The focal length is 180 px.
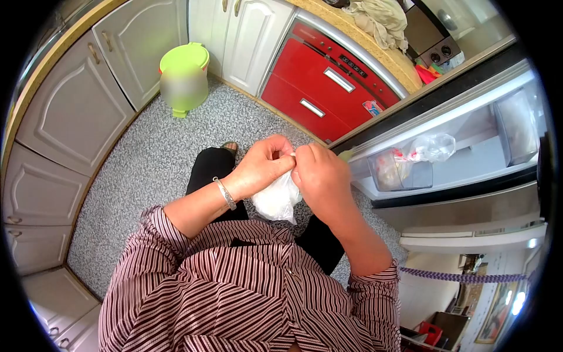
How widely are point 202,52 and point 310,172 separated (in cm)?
87.2

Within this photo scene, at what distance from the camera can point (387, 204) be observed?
1199mm

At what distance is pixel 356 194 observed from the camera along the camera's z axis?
118.2 cm

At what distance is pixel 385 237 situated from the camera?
1.225 m

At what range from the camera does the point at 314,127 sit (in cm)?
104.3

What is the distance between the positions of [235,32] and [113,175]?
102.3cm

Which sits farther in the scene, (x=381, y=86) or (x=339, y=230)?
(x=381, y=86)

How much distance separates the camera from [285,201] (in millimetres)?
319

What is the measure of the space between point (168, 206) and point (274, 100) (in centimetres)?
91.0

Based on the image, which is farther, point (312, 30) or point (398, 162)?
point (312, 30)

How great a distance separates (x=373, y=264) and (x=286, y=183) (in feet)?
0.723

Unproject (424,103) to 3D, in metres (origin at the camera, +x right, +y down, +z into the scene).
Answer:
(0.303, -0.152, 0.255)

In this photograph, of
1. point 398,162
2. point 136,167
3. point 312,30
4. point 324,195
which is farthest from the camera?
point 136,167

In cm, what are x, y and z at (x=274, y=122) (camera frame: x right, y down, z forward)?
(-1.1, -34.6, 110.2)

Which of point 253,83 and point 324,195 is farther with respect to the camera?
point 253,83

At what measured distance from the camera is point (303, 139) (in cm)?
113.4

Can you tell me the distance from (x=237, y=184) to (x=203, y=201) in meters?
0.064

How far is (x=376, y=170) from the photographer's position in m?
0.460

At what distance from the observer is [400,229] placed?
1.281 m

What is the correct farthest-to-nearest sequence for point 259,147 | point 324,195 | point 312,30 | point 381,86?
point 381,86 > point 312,30 > point 259,147 > point 324,195

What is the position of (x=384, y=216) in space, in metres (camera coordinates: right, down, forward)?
(0.856, 0.310, 1.238)

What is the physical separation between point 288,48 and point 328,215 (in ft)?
4.717

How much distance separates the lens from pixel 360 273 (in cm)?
27.6
